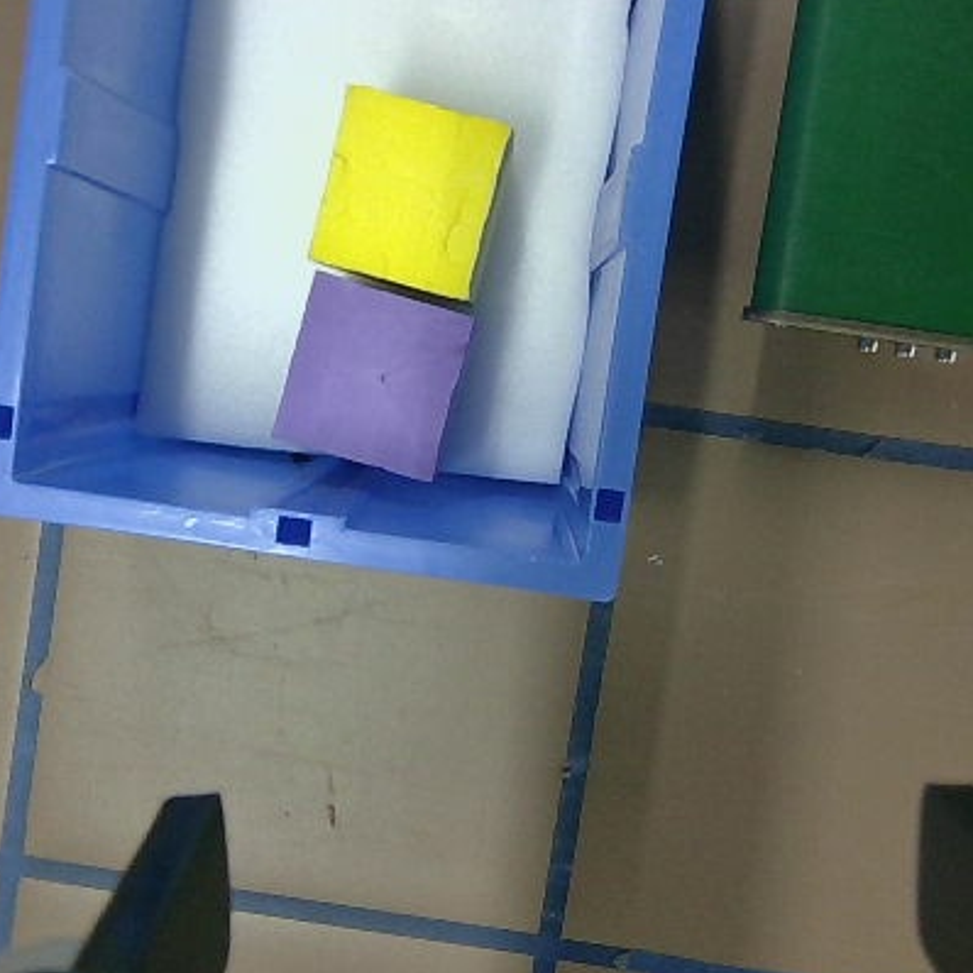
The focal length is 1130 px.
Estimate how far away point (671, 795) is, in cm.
48.8
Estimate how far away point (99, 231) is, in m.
0.390
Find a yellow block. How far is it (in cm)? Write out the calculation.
Position in the image: (411, 177)
Opposite edges: (386, 279), (430, 106)
Size in the image = √((430 - 386)² + (279 - 106)²) = 179 px
Real size ≈ 6.2 cm
Distance = focal length × real size / size in the image = 1130 × 6.2 / 179 = 39.1 cm
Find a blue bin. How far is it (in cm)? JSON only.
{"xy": [64, 451], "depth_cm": 38.6}
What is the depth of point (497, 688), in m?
0.488
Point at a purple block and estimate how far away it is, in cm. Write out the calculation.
Position in the image: (380, 353)
Opposite edges: (353, 457), (395, 294)
Size in the image = √((395 - 353)² + (457 - 294)²) = 168 px
Real size ≈ 5.9 cm
Distance = focal length × real size / size in the image = 1130 × 5.9 / 168 = 39.7 cm
